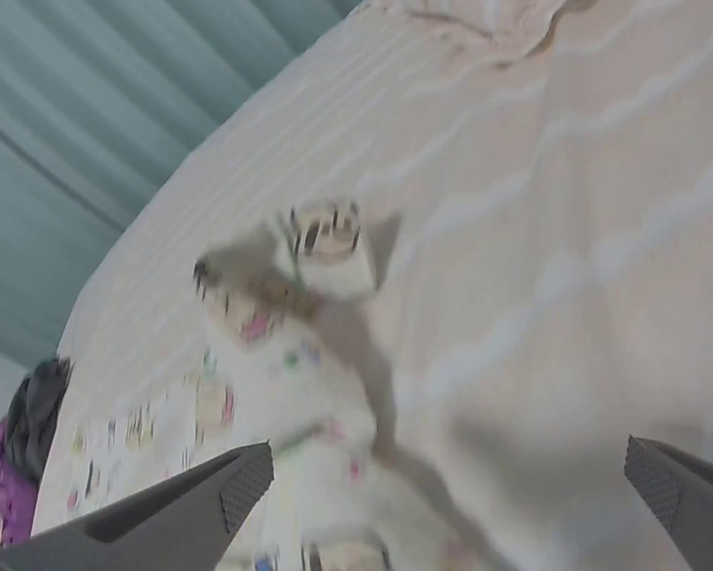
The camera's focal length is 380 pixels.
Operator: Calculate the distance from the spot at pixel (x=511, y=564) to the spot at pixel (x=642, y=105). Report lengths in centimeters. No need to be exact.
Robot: I'd say 21 centimeters.
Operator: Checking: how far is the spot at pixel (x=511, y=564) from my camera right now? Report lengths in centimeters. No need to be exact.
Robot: 9 centimeters or so.
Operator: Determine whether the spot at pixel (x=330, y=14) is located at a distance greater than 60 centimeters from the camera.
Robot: Yes
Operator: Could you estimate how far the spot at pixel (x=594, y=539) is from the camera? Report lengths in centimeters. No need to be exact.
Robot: About 8 centimeters from the camera.
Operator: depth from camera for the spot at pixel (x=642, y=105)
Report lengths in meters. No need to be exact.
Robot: It's 0.15 meters away.
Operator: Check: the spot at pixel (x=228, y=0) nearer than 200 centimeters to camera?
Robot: Yes
